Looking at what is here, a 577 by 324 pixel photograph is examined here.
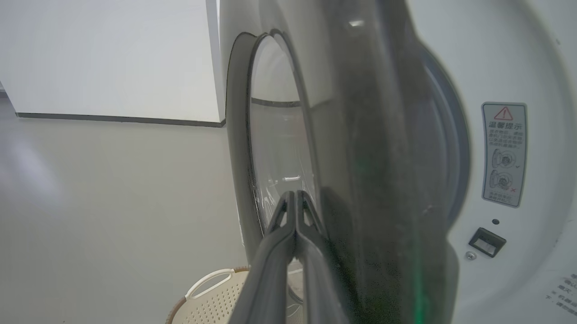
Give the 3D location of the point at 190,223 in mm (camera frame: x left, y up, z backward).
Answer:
(344, -227, -788)

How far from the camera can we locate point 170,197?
90.0 centimetres

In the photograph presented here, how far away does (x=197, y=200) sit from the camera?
35.22 inches

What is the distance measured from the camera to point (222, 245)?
0.725 metres

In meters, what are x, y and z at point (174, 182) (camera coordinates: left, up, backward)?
(0.504, -0.100, -0.995)

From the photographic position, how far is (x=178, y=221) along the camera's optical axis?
2.600 feet

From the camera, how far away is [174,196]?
2.990 ft

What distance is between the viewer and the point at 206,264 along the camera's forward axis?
2.141 ft

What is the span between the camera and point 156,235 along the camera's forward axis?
73.3 cm

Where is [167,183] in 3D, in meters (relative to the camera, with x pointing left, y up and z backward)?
(0.525, -0.105, -0.980)

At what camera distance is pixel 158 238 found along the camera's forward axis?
724 mm

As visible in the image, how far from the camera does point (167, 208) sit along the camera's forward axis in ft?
2.780
